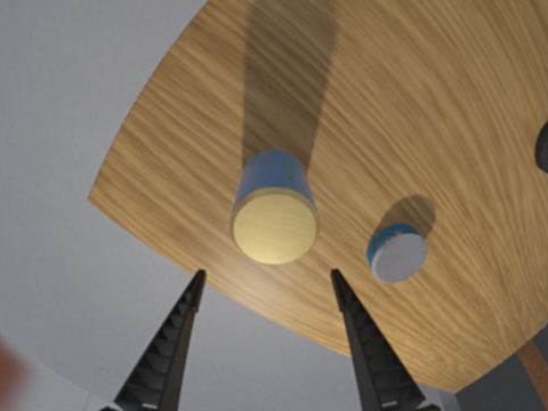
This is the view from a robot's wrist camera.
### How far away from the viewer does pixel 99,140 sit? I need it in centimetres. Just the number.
107.1

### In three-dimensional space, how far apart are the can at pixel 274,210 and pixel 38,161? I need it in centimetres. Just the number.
161.7

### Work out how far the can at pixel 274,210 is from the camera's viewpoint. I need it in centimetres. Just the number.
20.5

